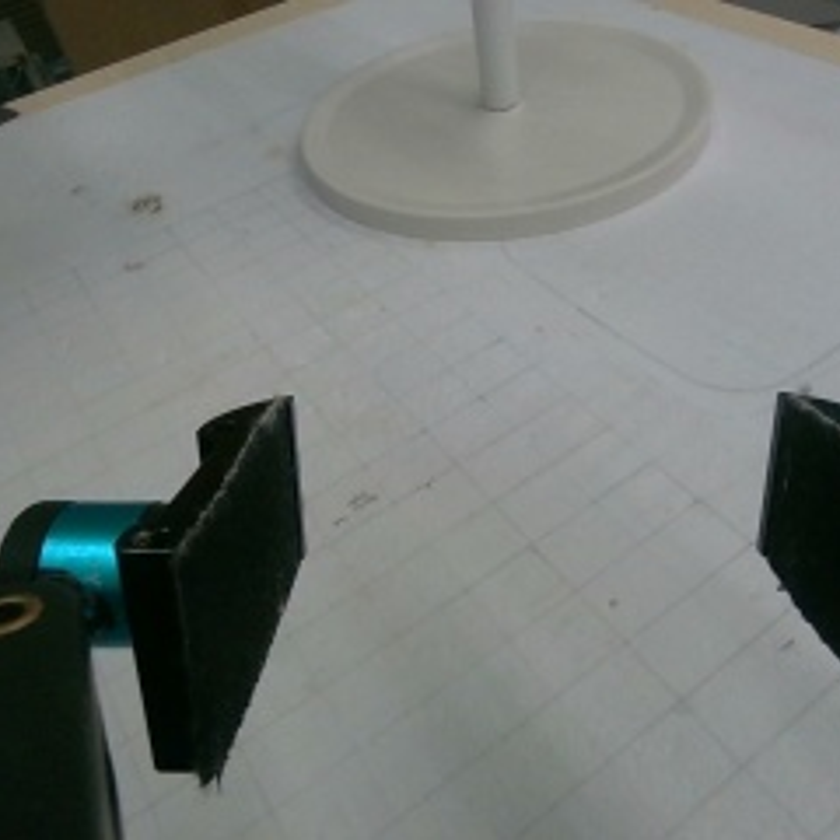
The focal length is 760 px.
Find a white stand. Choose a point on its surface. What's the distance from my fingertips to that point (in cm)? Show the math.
Where the fingertips would meet: at (515, 463), depth ≈ 11.2 cm
White stand: at (442, 159), depth ≈ 35.9 cm
Forward = object depth - fingertip depth = 35.9 - 11.2 = 24.7 cm
Right of the fingertips ≈ -1.5 cm
Down from the fingertips ≈ -12.9 cm
Straight-line distance = √(forward² + right² + down²) = √(24.7² + (-1.5)² + (-12.9)²) = 27.9 cm
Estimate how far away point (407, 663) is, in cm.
20.2
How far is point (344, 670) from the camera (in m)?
0.202
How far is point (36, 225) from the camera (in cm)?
39.0
